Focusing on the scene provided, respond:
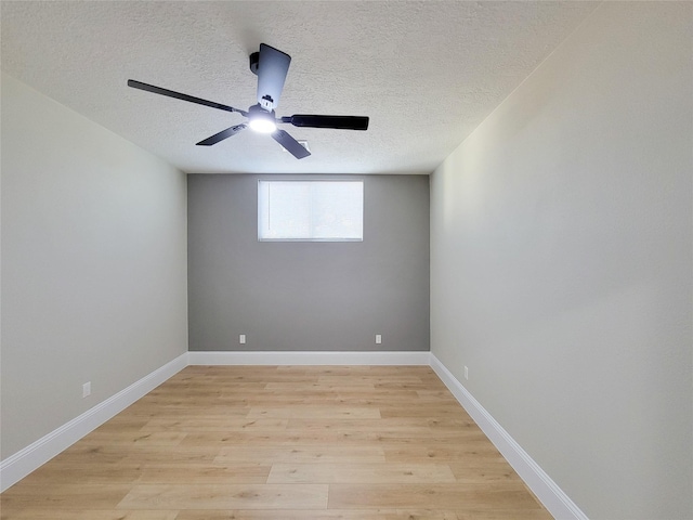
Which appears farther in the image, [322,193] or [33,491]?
[322,193]

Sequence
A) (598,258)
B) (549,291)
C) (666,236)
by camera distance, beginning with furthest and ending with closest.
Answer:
1. (549,291)
2. (598,258)
3. (666,236)

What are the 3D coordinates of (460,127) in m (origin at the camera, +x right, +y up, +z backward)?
(0.97, 1.12, -2.62)

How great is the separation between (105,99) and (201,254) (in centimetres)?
223

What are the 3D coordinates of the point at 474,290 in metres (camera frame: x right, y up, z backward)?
(1.12, -0.27, -2.70)

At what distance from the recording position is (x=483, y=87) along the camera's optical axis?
2.01 metres

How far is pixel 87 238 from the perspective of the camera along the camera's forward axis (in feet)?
8.14

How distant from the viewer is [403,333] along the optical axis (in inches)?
163

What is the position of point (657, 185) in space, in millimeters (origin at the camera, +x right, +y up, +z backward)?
(1121, 267, -1117)

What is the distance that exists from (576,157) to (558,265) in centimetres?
54

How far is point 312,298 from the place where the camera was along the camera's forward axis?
4148 mm

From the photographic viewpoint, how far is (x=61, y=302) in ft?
7.34

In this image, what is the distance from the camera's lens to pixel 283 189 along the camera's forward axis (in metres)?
4.21

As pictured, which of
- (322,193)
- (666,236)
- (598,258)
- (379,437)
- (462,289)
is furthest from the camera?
(322,193)

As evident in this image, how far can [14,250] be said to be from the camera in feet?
6.33

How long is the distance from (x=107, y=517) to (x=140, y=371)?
1699mm

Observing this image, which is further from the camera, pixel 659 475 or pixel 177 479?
pixel 177 479

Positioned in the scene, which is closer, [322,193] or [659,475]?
[659,475]

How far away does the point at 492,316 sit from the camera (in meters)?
2.36

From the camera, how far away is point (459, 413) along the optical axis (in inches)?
110

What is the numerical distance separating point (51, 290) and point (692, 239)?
340cm

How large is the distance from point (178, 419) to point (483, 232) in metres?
3.05

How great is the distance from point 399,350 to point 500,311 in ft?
6.95
